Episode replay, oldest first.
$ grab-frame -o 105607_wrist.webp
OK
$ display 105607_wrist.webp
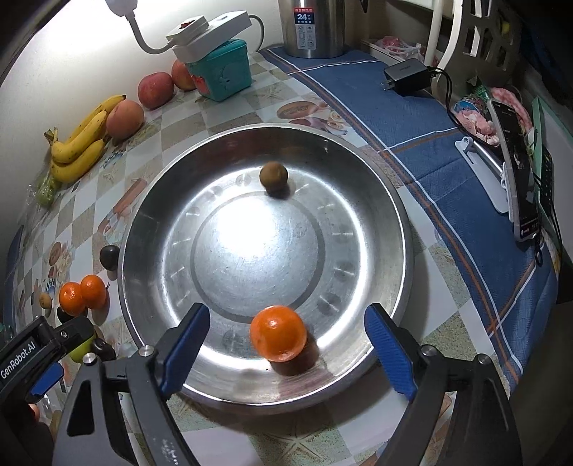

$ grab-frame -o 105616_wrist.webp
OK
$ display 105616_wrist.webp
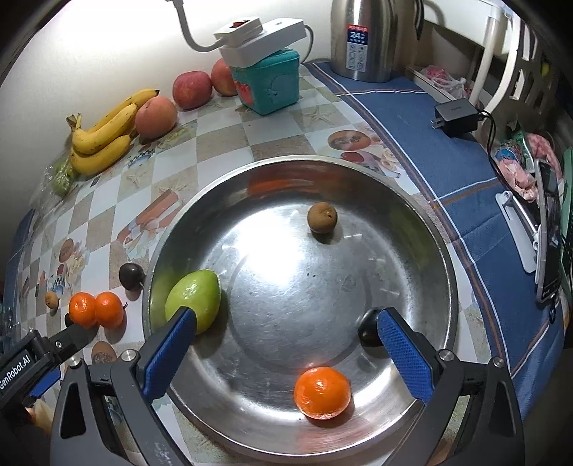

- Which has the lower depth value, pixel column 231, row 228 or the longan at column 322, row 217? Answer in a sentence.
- Between pixel column 231, row 228 and the longan at column 322, row 217, the one that comes first in depth is the longan at column 322, row 217.
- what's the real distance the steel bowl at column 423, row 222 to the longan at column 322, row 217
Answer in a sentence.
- The distance from the steel bowl at column 423, row 222 to the longan at column 322, row 217 is 8.0cm.
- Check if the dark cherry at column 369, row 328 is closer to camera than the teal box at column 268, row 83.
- Yep
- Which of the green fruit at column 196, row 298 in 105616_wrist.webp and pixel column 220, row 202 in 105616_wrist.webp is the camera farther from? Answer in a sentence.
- Checking the green fruit at column 196, row 298 in 105616_wrist.webp against pixel column 220, row 202 in 105616_wrist.webp, the farther from the camera turns out to be pixel column 220, row 202 in 105616_wrist.webp.
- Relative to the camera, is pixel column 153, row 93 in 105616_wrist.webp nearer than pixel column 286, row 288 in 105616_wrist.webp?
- Nope
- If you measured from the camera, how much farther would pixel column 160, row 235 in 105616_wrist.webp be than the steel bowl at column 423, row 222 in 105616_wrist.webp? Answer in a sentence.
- The camera's distance to pixel column 160, row 235 in 105616_wrist.webp is greater than its distance to the steel bowl at column 423, row 222 in 105616_wrist.webp by 5.6cm.
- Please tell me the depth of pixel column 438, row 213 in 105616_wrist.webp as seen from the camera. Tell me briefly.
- Pixel column 438, row 213 in 105616_wrist.webp is at a depth of 17.9cm.
